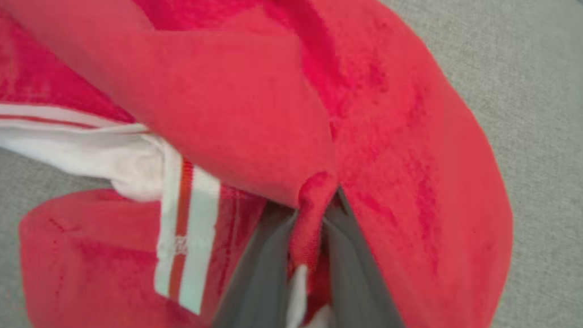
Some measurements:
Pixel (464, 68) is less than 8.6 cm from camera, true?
No.

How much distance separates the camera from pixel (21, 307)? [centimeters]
10.6 cm.

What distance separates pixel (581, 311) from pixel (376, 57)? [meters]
0.167 m.

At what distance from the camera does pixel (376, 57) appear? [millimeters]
133 mm.

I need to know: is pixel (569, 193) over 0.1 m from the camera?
Yes.

